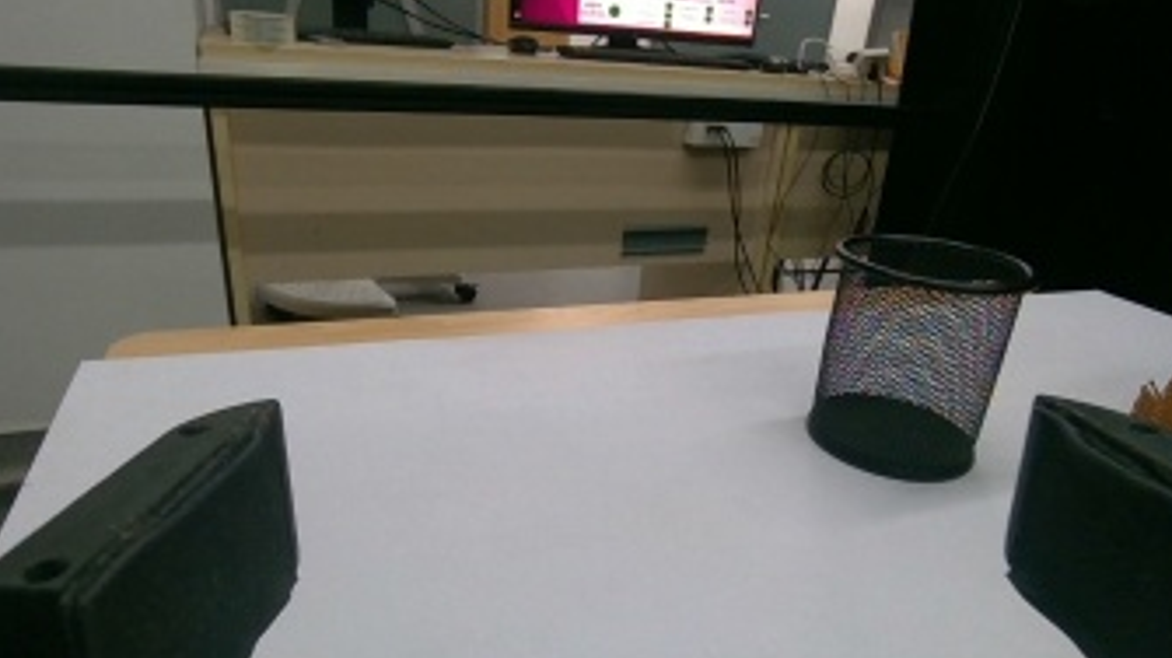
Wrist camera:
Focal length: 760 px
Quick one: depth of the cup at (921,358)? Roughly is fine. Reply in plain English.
Depth: 34 cm.

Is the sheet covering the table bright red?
No, the sheet covering the table is white or pale grey.

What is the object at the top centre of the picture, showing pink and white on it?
It is a computer monitor that is switched on.

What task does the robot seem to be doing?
The gripper is open over a table, perhaps getting ready to pick something up, though the exact task isn't clear.

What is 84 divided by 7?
12

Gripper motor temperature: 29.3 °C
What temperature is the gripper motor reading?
The gripper motor is reading 29.3 °C.

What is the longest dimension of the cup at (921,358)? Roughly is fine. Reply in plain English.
Around 12 cm long.

